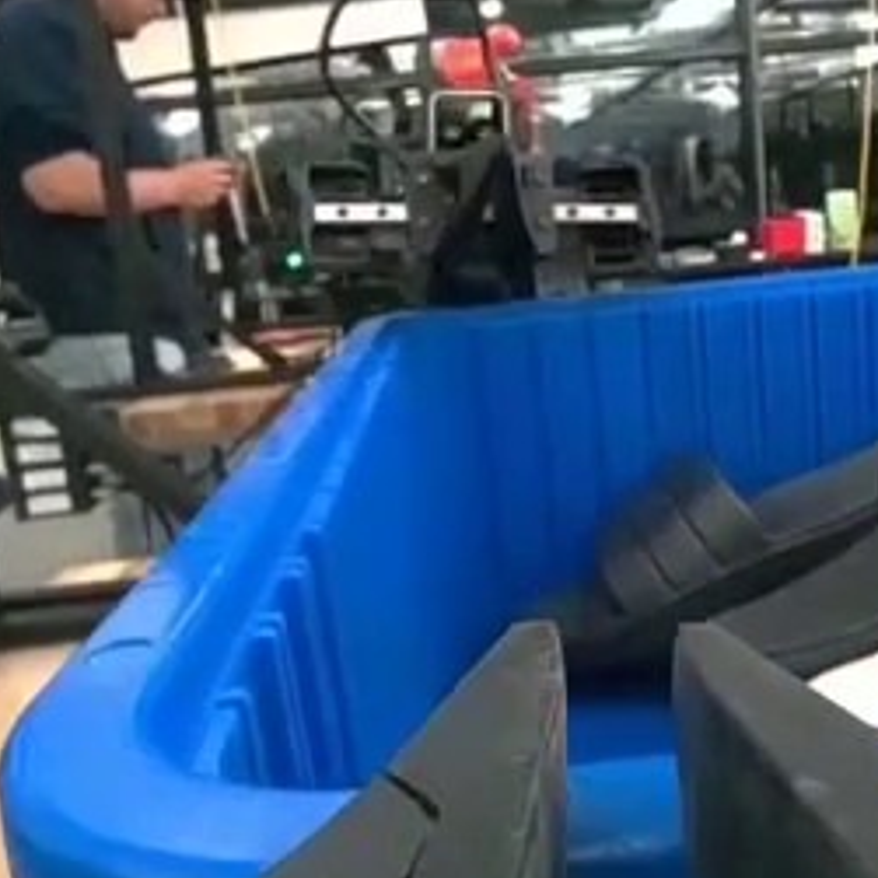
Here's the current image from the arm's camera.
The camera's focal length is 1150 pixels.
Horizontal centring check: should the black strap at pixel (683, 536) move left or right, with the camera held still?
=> Left
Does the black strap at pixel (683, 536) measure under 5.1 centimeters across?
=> No
